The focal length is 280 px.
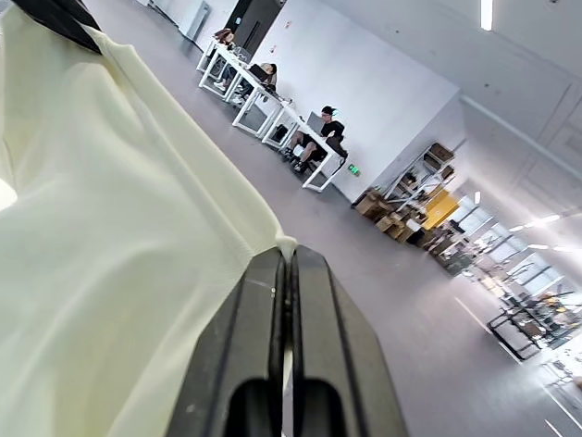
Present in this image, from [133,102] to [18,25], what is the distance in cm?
11.5

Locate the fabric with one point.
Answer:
(116, 238)

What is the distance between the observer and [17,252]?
15.1 centimetres

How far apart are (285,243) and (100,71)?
17.9 centimetres

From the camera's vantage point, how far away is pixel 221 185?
0.383 ft

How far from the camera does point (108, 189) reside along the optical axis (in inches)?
5.95

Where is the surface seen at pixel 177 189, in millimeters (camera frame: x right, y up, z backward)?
(-52, 13, -130)

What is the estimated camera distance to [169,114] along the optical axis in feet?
0.476

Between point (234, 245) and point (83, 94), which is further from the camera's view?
point (83, 94)

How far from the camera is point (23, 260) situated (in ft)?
0.489

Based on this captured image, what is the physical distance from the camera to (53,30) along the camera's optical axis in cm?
18.9

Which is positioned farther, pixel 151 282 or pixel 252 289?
pixel 151 282

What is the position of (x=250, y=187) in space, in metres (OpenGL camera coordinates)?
(-0.016, 0.012, -0.110)

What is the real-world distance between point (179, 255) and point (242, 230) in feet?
0.113

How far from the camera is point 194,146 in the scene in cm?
13.0

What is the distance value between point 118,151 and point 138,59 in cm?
5.8

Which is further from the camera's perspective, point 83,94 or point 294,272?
point 83,94

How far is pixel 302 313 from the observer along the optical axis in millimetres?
63
